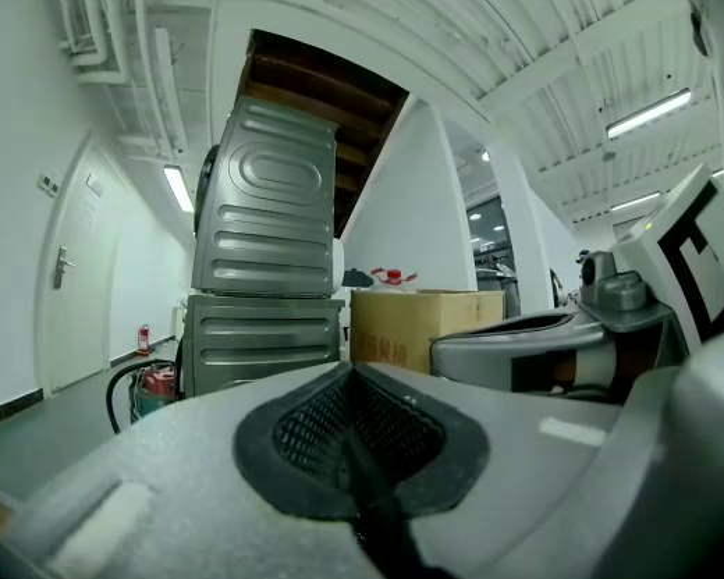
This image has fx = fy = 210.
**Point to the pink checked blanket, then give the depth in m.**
There isn't a pink checked blanket in this view.

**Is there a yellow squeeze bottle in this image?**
No.

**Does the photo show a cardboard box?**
Yes.

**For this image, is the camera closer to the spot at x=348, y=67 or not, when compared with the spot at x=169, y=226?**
Yes.

